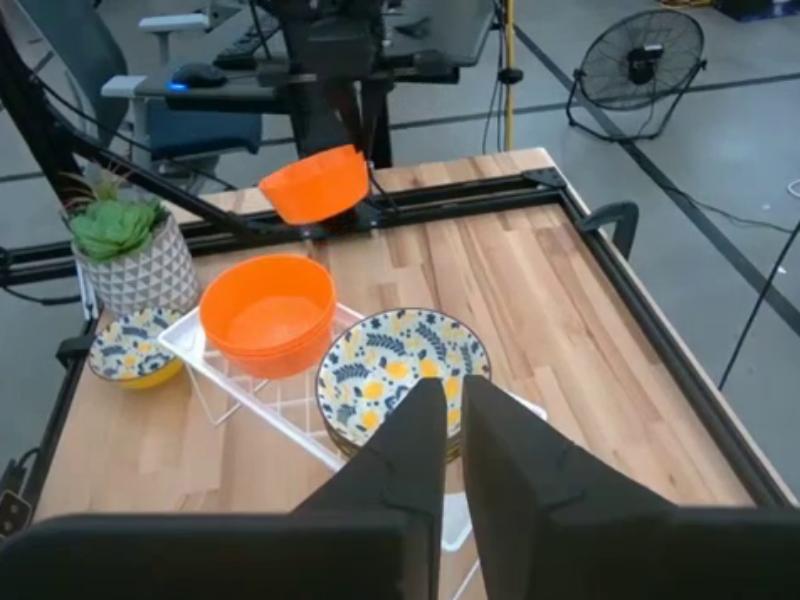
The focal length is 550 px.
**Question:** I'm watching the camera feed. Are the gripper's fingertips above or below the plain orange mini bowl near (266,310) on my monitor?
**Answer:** Below.

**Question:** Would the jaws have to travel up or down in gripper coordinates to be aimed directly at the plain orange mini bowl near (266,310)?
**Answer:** down

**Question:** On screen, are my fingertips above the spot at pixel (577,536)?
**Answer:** Yep.

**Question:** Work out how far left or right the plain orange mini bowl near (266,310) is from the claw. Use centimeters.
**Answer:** 14.1 left

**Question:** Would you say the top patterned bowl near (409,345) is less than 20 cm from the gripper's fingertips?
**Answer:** Nope.

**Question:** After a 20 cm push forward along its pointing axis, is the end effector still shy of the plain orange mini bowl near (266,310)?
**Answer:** Yep.

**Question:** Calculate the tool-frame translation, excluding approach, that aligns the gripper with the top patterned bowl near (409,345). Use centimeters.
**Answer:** 0.5 left, then 12.5 down

